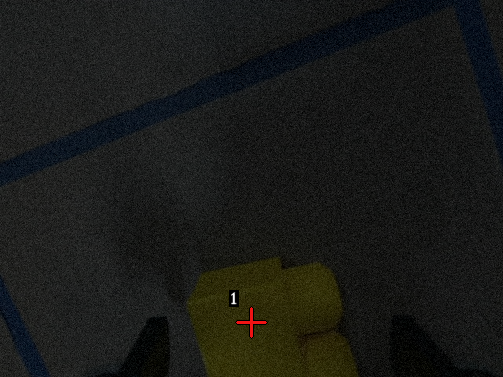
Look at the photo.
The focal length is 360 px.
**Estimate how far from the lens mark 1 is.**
That's 0.137 metres.

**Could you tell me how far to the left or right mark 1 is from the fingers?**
That's 0.013 metres left.

